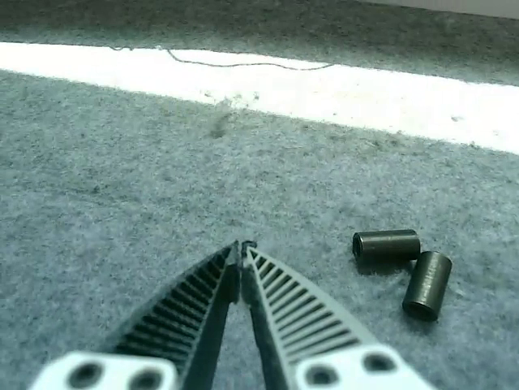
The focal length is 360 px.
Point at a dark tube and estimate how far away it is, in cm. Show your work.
Position in the image: (430, 278)
Endpoints: (417, 318), (438, 253)
Size in the image = √((438 − 417)² + (318 − 253)²) = 68 px
Physical size ≈ 3.8 cm
Distance = focal length × physical size / size in the image = 360 × 3.8 / 68 = 20.1 cm
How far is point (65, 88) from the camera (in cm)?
30.1
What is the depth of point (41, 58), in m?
0.324
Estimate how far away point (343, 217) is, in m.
0.235
